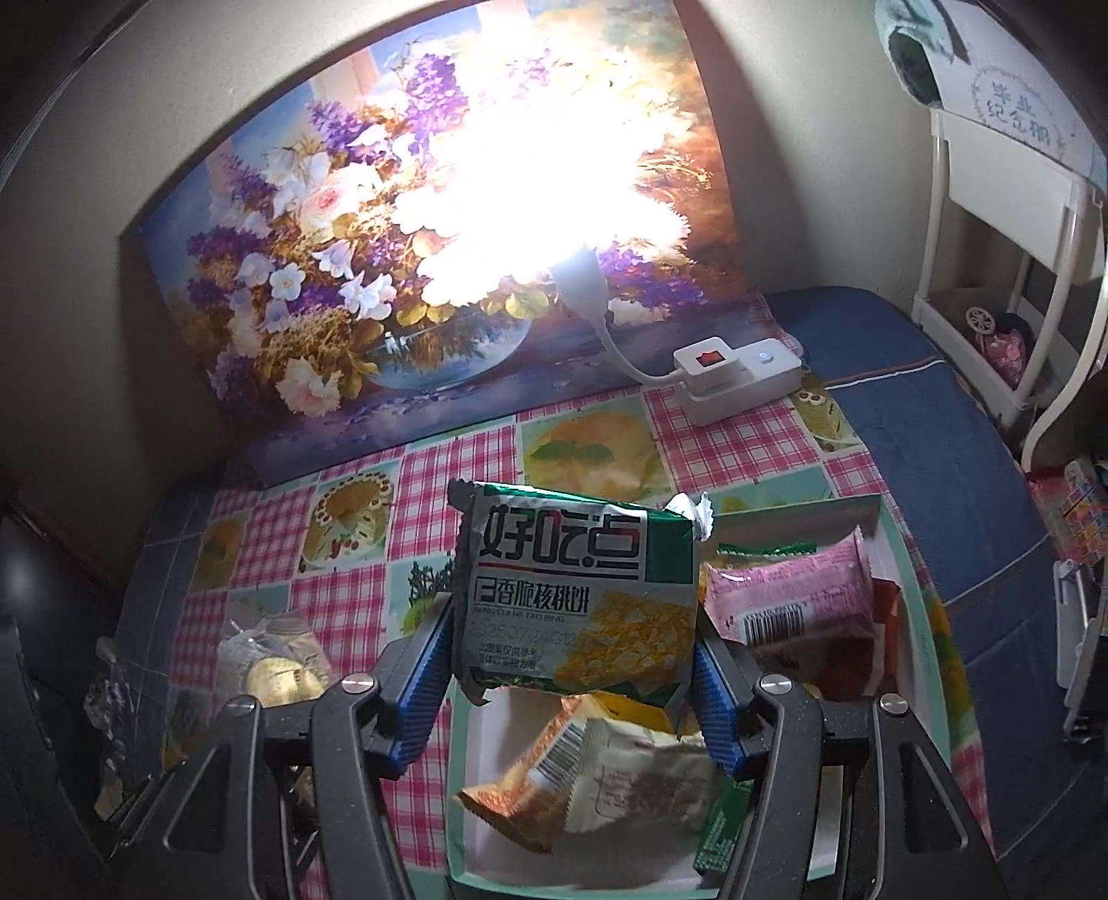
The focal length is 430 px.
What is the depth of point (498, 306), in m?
0.343
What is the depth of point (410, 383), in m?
0.385
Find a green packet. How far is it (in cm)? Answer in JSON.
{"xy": [575, 595], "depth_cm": 10.0}
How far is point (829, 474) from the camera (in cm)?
28.3
